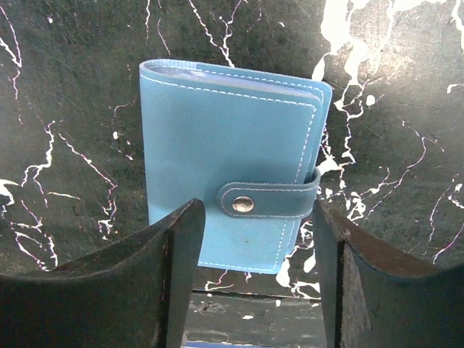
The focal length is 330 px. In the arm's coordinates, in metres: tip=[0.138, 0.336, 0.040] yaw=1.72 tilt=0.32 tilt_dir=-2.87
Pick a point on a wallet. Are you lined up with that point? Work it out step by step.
Wallet: pixel (233, 120)
Going straight down, the gripper lands at: (256, 205)
Gap right in the picture ≈ -0.008 m
Gap up in the picture ≈ 0.041 m
Picture right, in the arm's axes = (cos(yaw), sin(yaw)) = (cos(1.72), sin(1.72)) = (-0.149, 0.989)
Picture up, in the arm's axes = (-sin(yaw), cos(yaw)) = (-0.989, -0.149)
Move = gap right · picture right + gap up · picture up = -0.008 · (-0.149, 0.989) + 0.041 · (-0.989, -0.149) = (-0.039, -0.014) m
Target = tip + move = (0.138, 0.336) + (-0.039, -0.014) = (0.099, 0.322) m
Length of the move = √((-0.039)² + (-0.014)²) = 0.041 m
Lined up (within 0.02 m)? 0.041 ≥ 0.02, so no
